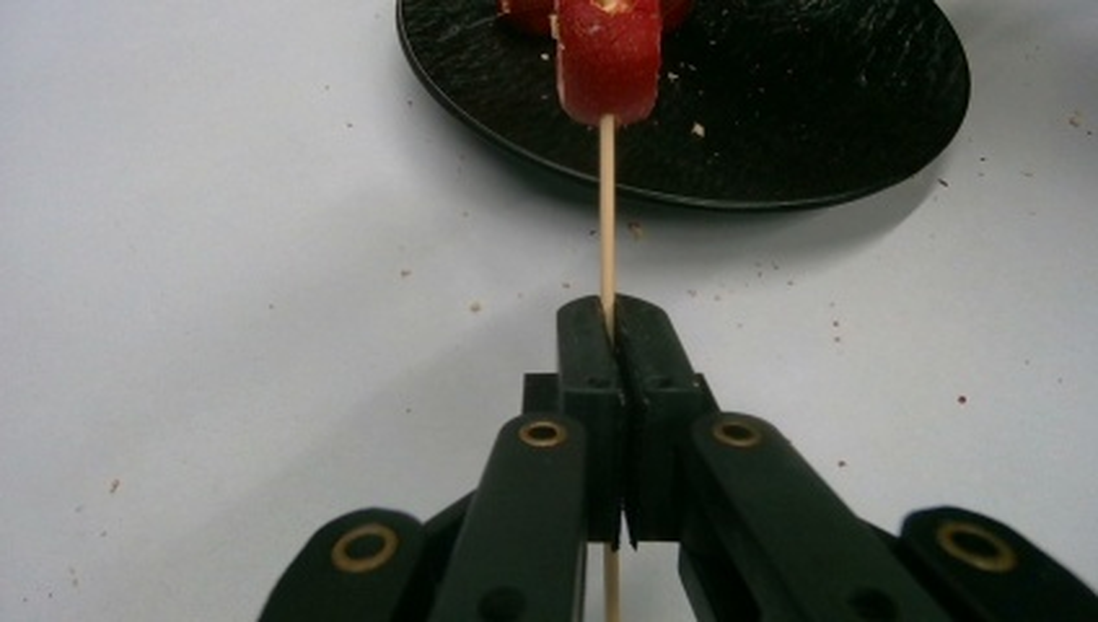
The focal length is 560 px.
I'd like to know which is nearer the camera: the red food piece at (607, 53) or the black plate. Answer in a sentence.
Comparing the red food piece at (607, 53) and the black plate, the smaller distance from the camera belongs to the red food piece.
